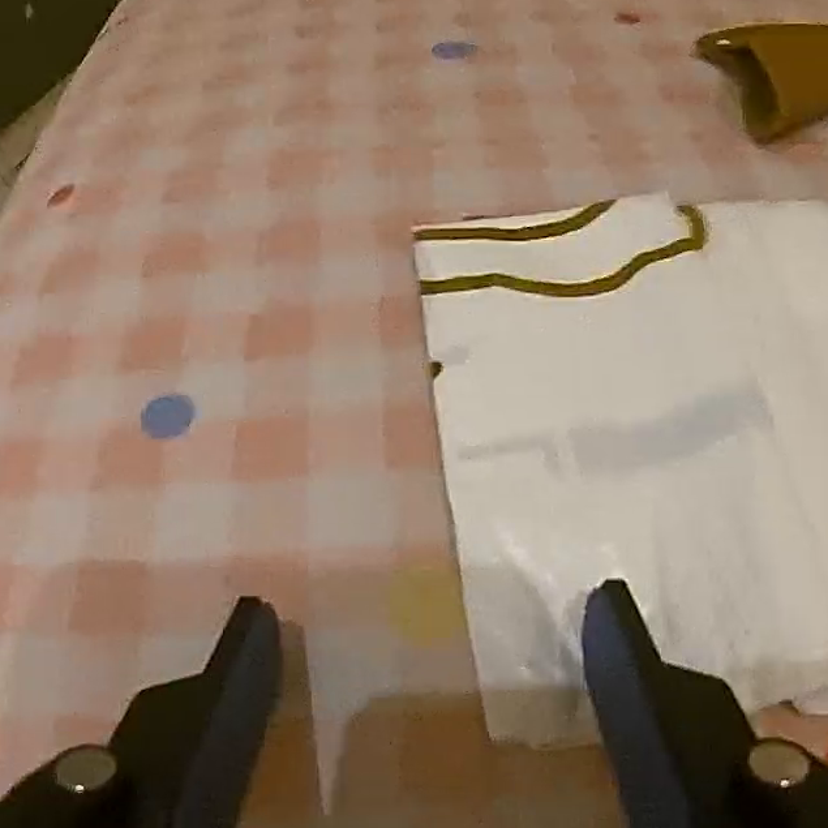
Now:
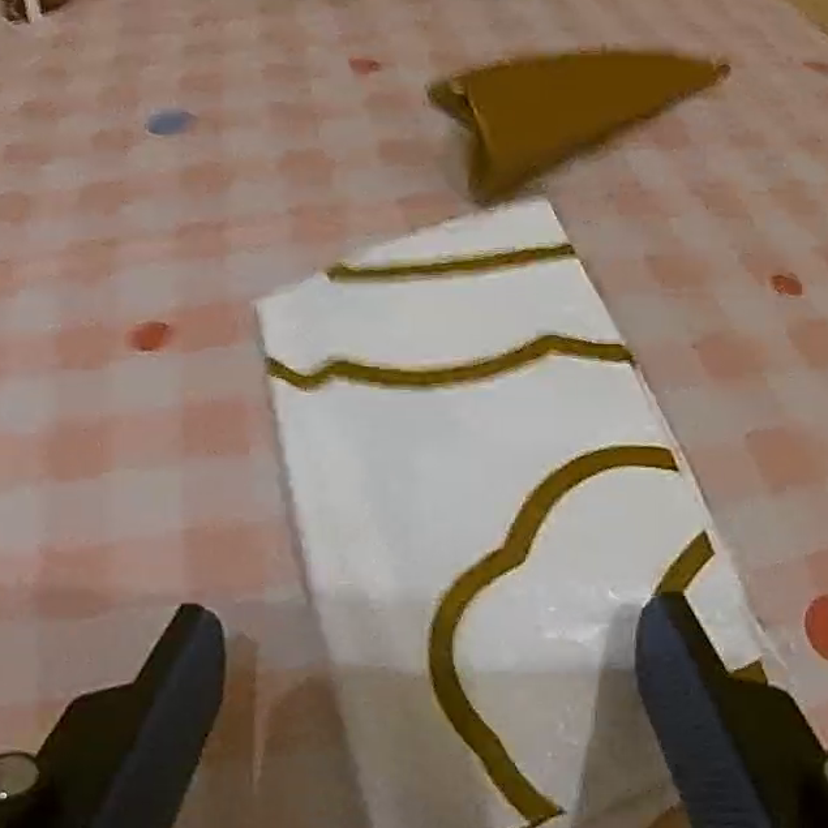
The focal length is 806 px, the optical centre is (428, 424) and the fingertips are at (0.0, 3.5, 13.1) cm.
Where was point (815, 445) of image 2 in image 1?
out of view
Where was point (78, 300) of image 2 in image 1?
[397, 202]
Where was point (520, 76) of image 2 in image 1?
[786, 36]
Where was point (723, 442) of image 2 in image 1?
out of view
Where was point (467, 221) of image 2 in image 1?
[756, 159]
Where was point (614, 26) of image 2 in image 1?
out of view
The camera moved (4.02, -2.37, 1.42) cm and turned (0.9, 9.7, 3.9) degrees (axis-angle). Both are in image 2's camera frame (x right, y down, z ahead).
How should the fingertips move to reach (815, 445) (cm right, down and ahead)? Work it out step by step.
Same point in image 1: out of view, so can't triangulate
Estimated depth ≈ 16.5 cm
Right of the camera ≈ 8.6 cm
Down from the camera ≈ 0.5 cm
From the fingertips = (right, down, depth) - fingertips = (8.6, 0.5, 16.5) - (0.0, 3.5, 13.1) = (8.6, -3.0, 3.4) cm
Between the fingers? no
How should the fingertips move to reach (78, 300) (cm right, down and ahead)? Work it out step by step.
Same point in image 1: (397, 202)
Lens distortion: too large to triangulate
Estimated depth ≈ 18.3 cm
Right of the camera ≈ -8.6 cm
Down from the camera ≈ -3.0 cm
From the fingertips = (right, down, depth) - fingertips = (-8.6, -3.0, 18.3) - (0.0, 3.5, 13.1) = (-8.6, -6.5, 5.2) cm
Between the fingers? no
